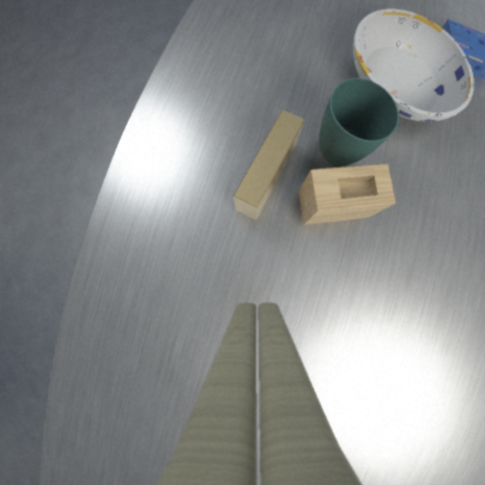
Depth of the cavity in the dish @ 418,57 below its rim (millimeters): 45
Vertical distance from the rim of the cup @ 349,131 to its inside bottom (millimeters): 78
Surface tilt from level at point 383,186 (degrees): 1
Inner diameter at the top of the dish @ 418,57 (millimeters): 138
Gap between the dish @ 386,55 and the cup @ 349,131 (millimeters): 27
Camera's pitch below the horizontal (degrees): 84
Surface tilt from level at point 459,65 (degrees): 76
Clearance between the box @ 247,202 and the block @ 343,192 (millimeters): 24
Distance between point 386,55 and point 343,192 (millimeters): 214
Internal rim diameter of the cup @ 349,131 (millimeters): 57
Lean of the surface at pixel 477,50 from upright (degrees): 89
